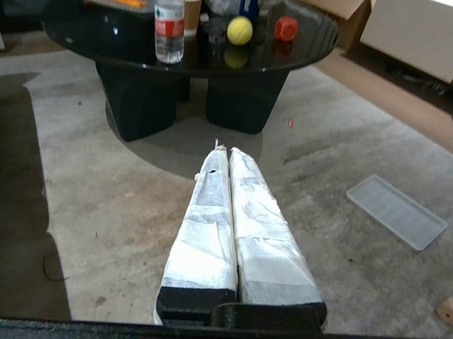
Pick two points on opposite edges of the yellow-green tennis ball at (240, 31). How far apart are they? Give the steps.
Physical size ≈ 6.5 cm
Endpoints: (227, 31), (252, 31)
Size in the image = 252 − 227 = 25 px
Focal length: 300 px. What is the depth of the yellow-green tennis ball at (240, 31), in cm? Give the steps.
Distance from the camera = focal length × physical size / size in the image = 300 × 6.5 / 25 = 78.0 cm
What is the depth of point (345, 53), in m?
1.99
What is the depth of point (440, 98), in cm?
162.7
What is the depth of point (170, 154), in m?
1.13
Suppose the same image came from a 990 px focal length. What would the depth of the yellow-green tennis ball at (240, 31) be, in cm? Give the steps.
Distance from the camera = focal length × physical size / size in the image = 990 × 6.5 / 25 = 257.4 cm
